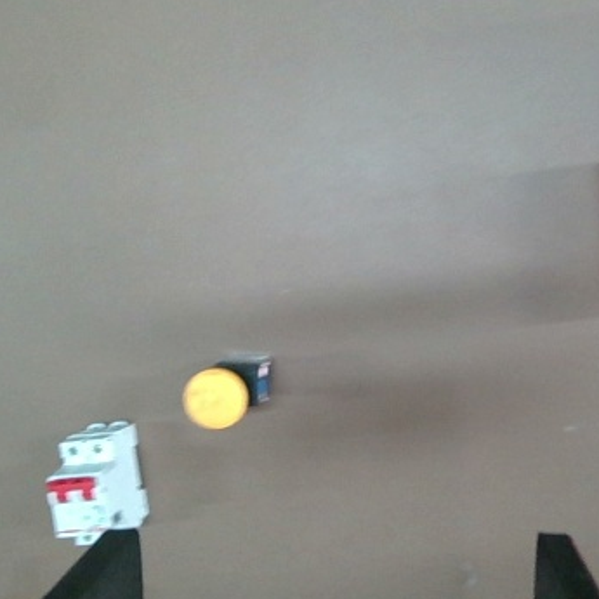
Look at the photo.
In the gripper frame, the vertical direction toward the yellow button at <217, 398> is down.
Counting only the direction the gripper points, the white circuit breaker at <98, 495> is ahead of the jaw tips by 27.5 centimetres.
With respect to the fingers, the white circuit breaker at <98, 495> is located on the left.
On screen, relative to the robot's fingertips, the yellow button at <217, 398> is higher.
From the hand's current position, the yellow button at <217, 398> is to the left.
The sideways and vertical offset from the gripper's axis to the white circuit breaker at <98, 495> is 18.2 centimetres to the left and 9.9 centimetres down.
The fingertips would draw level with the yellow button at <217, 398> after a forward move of 26.2 centimetres.
